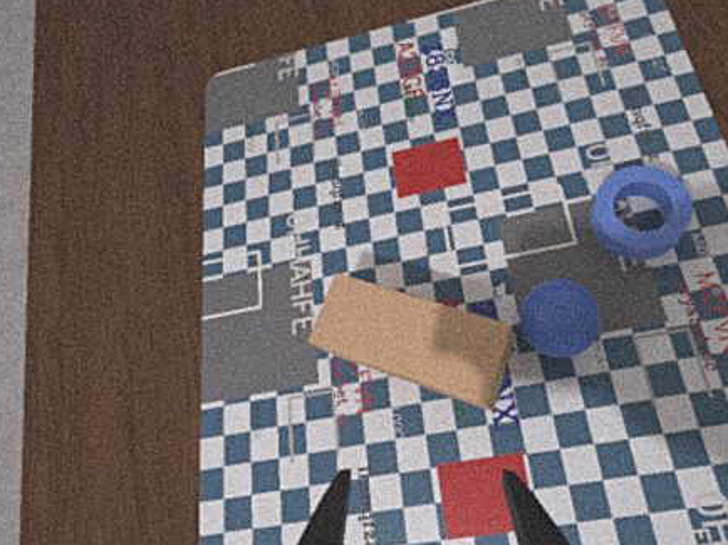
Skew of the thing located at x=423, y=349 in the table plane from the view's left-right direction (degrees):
22°
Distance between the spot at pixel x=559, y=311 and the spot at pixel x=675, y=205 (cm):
9.9 cm
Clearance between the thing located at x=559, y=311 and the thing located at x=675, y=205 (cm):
3.6 cm
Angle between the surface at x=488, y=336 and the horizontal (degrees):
0°
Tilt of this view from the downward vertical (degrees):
25°
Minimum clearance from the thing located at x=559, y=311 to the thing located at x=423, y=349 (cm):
0.5 cm
